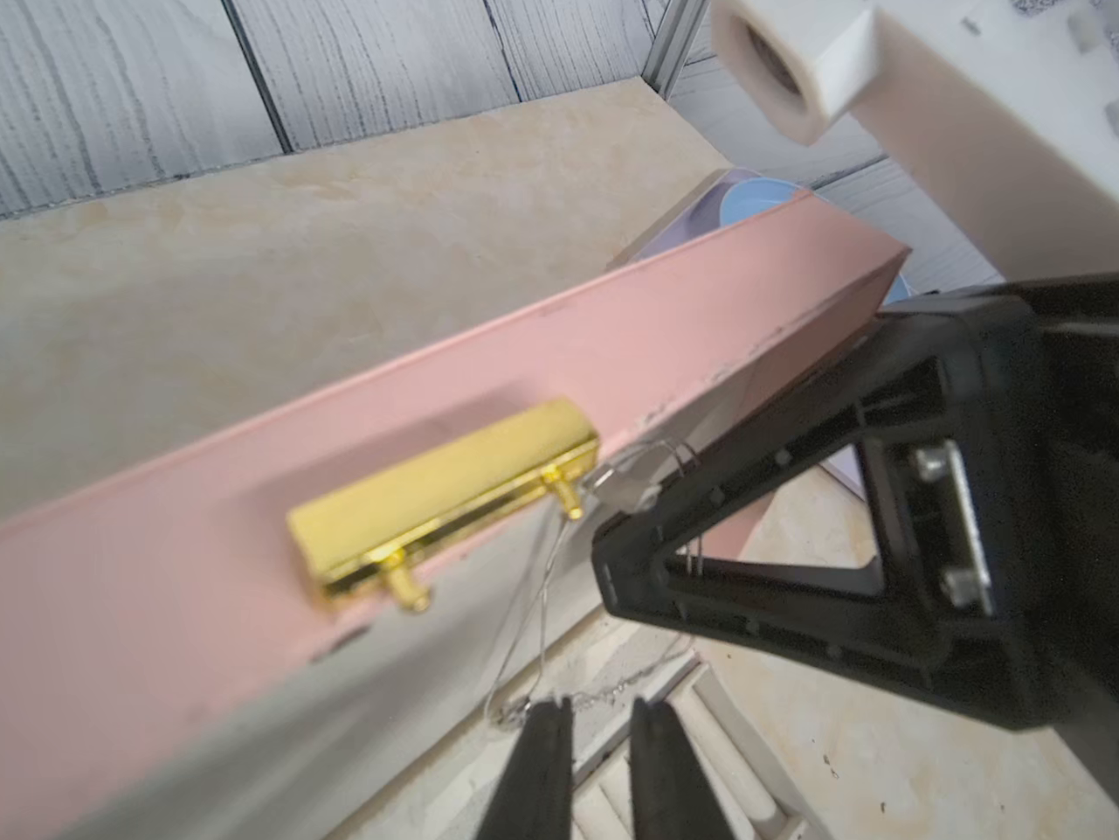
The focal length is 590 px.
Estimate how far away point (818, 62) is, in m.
0.09
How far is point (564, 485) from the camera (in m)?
0.07
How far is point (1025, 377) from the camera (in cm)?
8.4
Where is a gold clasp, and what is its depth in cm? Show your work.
Location: (442, 504)
Edges: (308, 580), (597, 458)
Apparent size = √((597 - 308)² + (580 - 458)²) = 314 px
True size ≈ 3.2 cm
Distance from the camera = focal length × true size / apparent size = 590 × 3.2 / 314 = 6.0 cm
